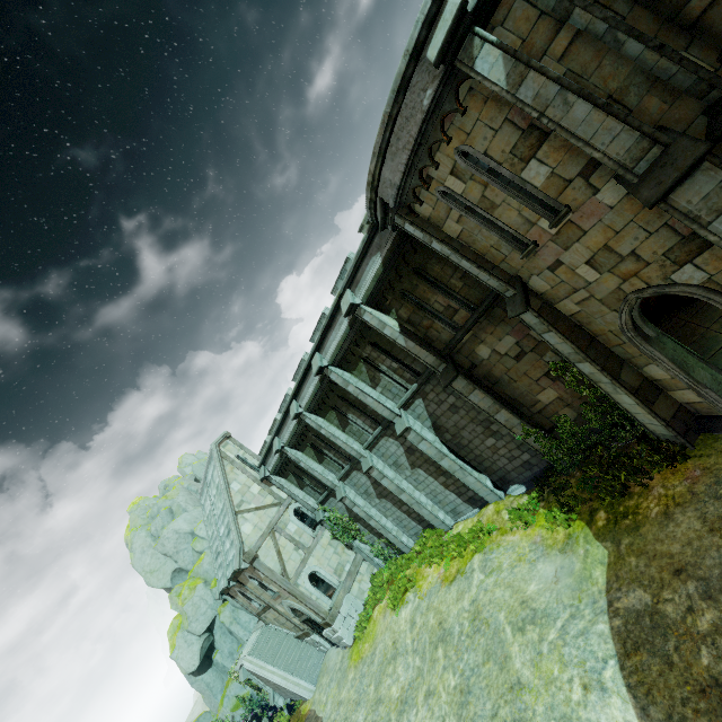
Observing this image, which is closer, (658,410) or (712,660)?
(712,660)

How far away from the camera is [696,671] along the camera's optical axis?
6.16 meters

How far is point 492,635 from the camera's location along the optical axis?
1033 centimetres

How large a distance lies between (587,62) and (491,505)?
47.0 ft

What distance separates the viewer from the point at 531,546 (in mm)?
11805

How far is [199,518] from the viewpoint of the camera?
115 feet

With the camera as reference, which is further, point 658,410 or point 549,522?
point 549,522

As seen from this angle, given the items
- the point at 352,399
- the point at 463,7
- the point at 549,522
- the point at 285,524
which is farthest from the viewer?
the point at 285,524

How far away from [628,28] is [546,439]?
34.5 ft

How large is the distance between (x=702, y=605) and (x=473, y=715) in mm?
6223

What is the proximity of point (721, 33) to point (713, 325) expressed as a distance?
336 inches

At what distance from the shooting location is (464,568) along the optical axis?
13805mm

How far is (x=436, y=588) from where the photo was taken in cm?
1477

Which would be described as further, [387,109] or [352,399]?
[352,399]

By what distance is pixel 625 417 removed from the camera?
11250 mm

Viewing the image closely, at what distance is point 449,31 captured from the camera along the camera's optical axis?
5953 mm

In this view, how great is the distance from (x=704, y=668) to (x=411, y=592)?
1225 centimetres

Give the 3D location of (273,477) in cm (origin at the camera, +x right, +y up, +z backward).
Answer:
(-559, -746, -2306)

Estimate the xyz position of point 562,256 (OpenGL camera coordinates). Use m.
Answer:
(4.45, 2.31, -7.98)

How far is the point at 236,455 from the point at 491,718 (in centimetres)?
1910

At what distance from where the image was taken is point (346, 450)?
721 inches

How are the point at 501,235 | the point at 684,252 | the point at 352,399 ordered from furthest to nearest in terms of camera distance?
the point at 352,399
the point at 501,235
the point at 684,252

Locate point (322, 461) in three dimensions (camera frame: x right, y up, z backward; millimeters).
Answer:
(-2214, -5742, -20531)
